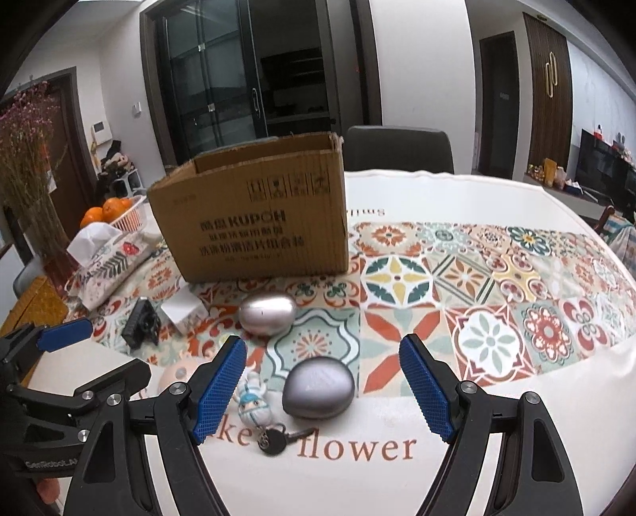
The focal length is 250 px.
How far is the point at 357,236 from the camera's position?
0.363 metres

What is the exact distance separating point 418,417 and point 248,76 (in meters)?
1.720

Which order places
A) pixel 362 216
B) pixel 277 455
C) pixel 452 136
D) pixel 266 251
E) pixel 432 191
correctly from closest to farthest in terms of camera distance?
pixel 277 455, pixel 266 251, pixel 362 216, pixel 432 191, pixel 452 136

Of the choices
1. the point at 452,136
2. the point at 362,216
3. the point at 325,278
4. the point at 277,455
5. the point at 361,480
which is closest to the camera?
the point at 361,480

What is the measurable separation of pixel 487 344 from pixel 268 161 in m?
0.275

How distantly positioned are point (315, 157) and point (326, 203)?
0.049 m

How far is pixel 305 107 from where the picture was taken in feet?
8.956

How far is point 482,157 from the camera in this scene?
103.32 inches

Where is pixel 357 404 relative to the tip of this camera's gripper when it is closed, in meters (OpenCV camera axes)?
(0.028, 0.069, 0.046)

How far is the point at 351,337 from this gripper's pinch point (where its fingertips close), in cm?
10.5

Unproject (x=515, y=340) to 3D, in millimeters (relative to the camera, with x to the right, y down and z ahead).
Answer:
(201, 70, 188)

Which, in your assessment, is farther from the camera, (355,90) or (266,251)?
(355,90)

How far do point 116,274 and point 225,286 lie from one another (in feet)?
0.774

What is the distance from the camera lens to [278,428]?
6.27 inches

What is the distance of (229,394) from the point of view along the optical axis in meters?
0.090

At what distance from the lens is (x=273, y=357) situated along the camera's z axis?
219mm

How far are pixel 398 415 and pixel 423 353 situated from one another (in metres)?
0.105

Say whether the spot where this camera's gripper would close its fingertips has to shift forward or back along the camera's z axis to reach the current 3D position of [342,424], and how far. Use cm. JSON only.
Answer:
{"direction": "forward", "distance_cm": 3.4}

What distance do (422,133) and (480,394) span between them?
84.2 cm

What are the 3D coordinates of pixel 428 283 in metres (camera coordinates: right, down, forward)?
(0.126, 0.012, 0.270)

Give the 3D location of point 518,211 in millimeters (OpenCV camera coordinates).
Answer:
(427, -134, 393)

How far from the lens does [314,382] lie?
168 mm

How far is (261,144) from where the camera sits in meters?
0.316

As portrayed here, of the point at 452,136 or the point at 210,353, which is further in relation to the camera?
the point at 452,136

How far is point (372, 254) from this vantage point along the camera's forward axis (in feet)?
1.066

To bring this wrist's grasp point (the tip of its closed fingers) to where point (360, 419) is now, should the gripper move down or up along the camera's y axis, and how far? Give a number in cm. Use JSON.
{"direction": "down", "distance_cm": 7.7}

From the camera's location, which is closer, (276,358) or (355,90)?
(276,358)
